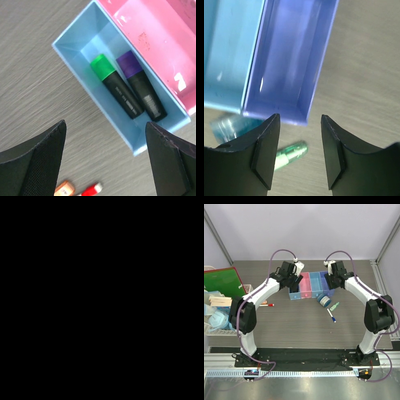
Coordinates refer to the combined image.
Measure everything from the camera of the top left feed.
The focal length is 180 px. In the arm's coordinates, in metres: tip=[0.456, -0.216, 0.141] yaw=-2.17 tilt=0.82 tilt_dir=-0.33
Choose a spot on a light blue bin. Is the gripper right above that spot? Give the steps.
Light blue bin: at (75, 61)
Where the gripper would land: (128, 107)
Gap right in the image: about -0.067 m
Gap up in the image: about 0.064 m
Image right, in the arm's axes = (cos(yaw), sin(yaw)) = (cos(-2.17), sin(-2.17)) = (-0.564, -0.826)
Image up, in the arm's axes = (-sin(yaw), cos(yaw)) = (0.826, -0.564)
Move = gap right * image right + gap up * image up = -0.067 * (-0.564, -0.826) + 0.064 * (0.826, -0.564) = (0.091, 0.019) m
Target = tip + move = (0.456, -0.216) + (0.091, 0.019) = (0.547, -0.197) m
Distance to move = sqrt(0.091^2 + 0.019^2) = 0.093 m
Lined up (within 0.02 m)? 0.093 >= 0.02, so no
